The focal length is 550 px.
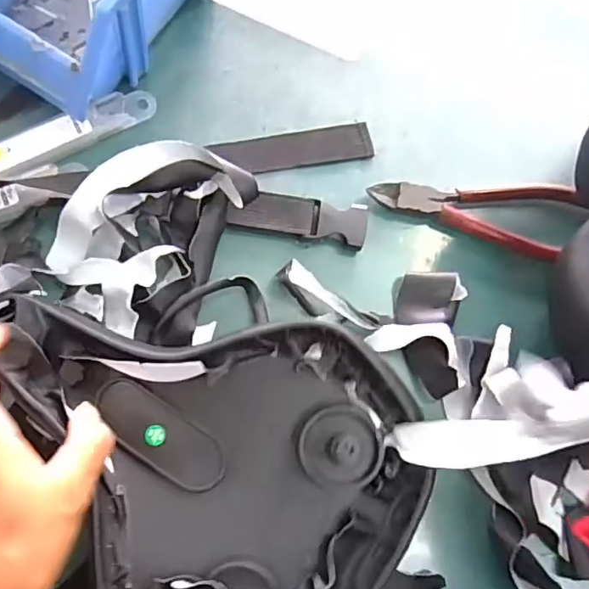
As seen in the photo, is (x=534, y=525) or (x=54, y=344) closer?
(x=54, y=344)

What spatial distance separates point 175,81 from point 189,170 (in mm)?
95

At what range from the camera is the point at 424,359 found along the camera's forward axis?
354 millimetres

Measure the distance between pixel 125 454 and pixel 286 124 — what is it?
0.25 meters

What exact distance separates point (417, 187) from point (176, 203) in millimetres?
157

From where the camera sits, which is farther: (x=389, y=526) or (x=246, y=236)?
(x=246, y=236)

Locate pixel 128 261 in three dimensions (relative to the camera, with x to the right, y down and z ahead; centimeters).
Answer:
(-10.7, -2.0, 33.5)

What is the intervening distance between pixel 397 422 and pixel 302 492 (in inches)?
2.34

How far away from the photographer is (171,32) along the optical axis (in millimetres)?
405

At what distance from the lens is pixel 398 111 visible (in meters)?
0.42

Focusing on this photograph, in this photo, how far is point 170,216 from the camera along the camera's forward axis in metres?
0.35

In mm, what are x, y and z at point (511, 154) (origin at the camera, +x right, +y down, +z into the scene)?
(140, -93, 421)

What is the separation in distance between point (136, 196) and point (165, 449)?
16.3 centimetres

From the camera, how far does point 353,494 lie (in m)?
0.28

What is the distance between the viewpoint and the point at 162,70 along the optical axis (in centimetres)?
39.5

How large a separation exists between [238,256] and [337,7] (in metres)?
0.22

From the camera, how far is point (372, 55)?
0.44 metres

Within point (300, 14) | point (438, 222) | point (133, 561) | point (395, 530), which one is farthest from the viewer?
point (300, 14)

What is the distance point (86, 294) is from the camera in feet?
1.06

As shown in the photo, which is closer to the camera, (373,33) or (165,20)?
(165,20)

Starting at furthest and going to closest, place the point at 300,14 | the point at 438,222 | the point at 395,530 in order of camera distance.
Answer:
the point at 300,14
the point at 438,222
the point at 395,530

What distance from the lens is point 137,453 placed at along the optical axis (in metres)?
0.26

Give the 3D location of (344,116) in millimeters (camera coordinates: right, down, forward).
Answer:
(28, -120, 404)
